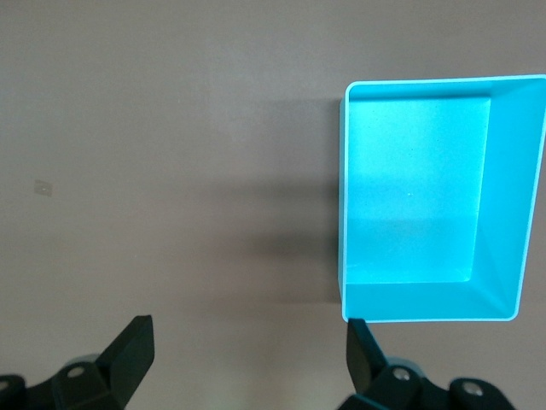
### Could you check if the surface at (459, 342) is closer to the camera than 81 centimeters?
yes

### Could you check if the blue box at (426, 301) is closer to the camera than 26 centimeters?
no

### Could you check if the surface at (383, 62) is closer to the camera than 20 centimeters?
no

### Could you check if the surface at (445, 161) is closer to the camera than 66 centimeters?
yes

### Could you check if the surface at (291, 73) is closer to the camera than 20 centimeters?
no

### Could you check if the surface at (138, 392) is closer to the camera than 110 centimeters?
yes

